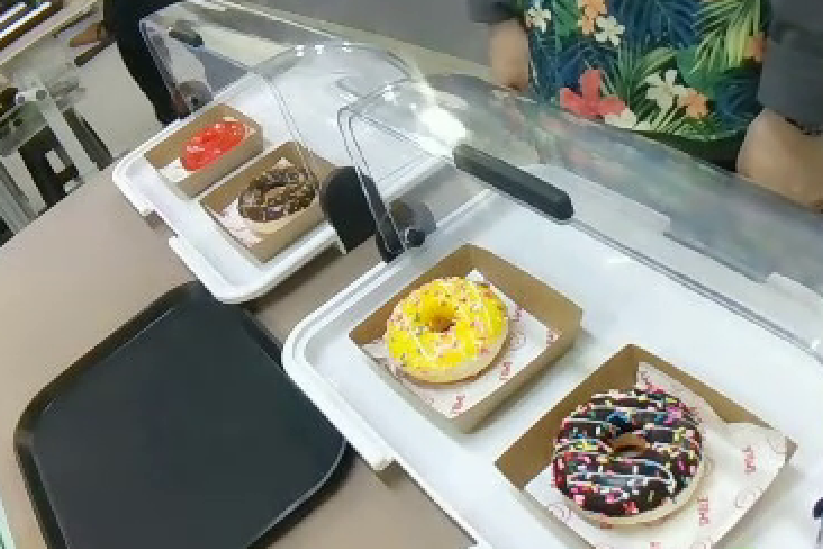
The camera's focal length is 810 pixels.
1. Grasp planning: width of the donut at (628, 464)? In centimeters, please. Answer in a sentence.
It measures about 9.0 centimeters.
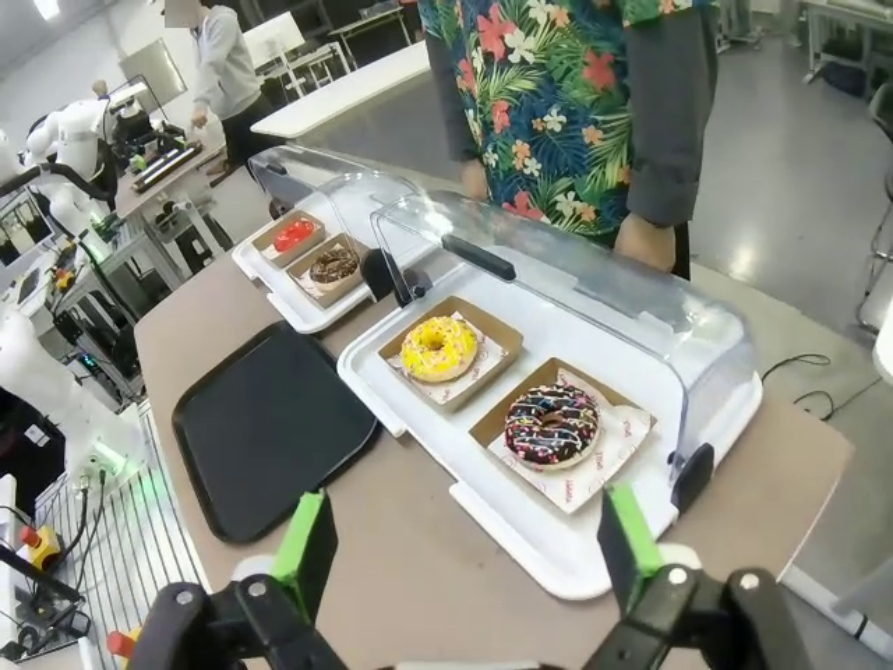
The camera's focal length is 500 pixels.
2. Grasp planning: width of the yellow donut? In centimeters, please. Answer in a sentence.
It measures about 9.2 centimeters.
